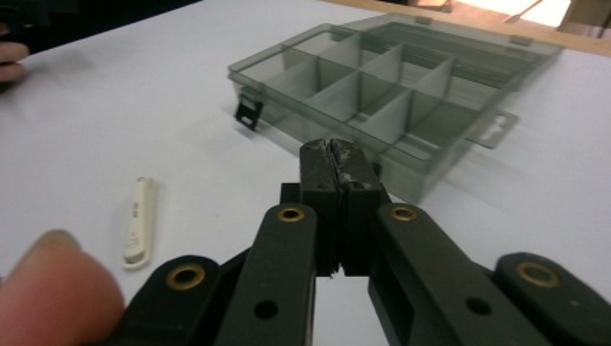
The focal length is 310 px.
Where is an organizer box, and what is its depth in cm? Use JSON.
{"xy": [402, 92], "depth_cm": 22.0}
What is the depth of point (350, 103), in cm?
26.2
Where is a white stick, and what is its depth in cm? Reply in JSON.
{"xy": [139, 219], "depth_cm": 19.9}
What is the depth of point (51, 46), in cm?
50.2
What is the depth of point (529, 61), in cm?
30.2
